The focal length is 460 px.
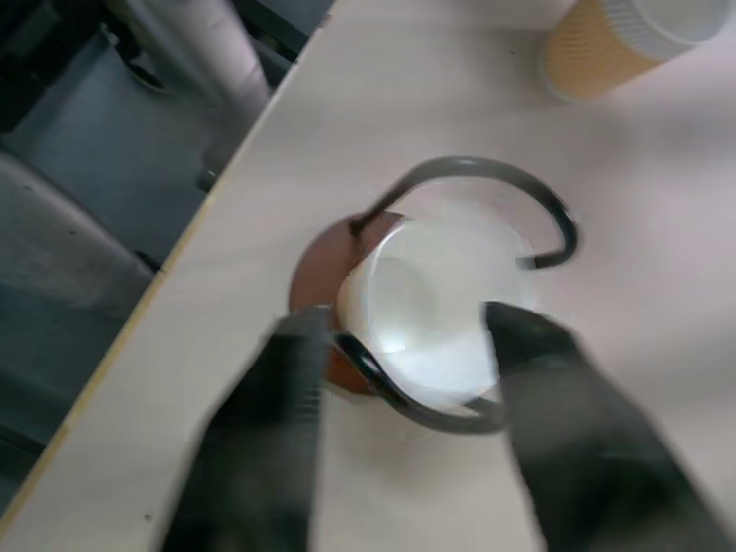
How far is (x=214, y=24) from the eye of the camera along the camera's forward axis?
0.40 m

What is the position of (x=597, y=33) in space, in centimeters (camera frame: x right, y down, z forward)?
(13.4, -13.7, 25.4)

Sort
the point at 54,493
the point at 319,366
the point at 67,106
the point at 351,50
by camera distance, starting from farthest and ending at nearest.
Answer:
the point at 67,106, the point at 351,50, the point at 54,493, the point at 319,366

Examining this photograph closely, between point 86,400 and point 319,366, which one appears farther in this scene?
point 86,400

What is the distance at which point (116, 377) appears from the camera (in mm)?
230

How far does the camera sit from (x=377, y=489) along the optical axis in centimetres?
23.8

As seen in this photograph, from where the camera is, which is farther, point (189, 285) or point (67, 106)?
point (67, 106)

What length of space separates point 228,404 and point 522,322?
0.182ft

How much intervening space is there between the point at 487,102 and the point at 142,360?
0.26 m

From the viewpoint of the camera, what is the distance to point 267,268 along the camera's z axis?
25.0 cm

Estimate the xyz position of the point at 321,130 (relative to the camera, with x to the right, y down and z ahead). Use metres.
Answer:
(-0.024, -0.086, 0.270)

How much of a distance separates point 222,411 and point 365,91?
0.25m

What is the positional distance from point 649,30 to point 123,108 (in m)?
0.92

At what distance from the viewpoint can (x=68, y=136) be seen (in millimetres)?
855

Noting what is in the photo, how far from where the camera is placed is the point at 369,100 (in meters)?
0.28

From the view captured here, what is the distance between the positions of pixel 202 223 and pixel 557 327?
20.6cm

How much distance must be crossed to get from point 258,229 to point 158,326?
7.3 centimetres

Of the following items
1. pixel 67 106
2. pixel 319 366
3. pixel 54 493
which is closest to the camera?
pixel 319 366

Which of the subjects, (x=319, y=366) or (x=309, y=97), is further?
(x=309, y=97)

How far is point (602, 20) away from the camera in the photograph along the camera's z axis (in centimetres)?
24.7

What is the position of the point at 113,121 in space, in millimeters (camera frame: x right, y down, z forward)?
(-484, -301, 875)

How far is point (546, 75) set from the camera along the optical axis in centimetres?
30.7

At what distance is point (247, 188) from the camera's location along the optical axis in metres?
0.25
